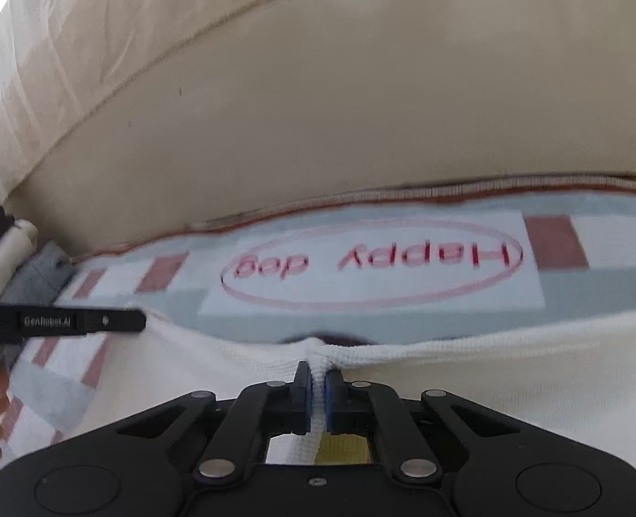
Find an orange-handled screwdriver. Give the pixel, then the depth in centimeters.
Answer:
Not found
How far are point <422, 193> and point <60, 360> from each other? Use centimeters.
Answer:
48.9 centimeters
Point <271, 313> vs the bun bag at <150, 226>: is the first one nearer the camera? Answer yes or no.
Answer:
Not in this picture
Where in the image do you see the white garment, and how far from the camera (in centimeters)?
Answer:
<482, 387>, 13.4 centimeters
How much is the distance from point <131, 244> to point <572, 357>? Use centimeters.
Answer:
57.8 centimeters
